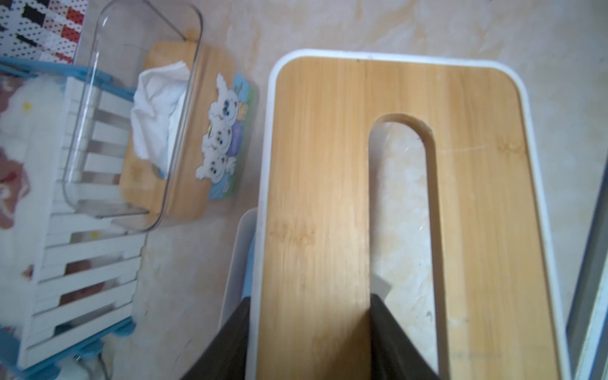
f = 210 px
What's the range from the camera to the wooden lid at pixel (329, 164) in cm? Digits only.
8.7
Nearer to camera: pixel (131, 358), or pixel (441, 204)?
pixel (441, 204)
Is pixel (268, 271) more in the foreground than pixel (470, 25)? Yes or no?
yes
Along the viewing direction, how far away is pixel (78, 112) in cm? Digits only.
20.7
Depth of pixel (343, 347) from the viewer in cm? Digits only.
7.2
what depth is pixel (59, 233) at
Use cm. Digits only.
21.4
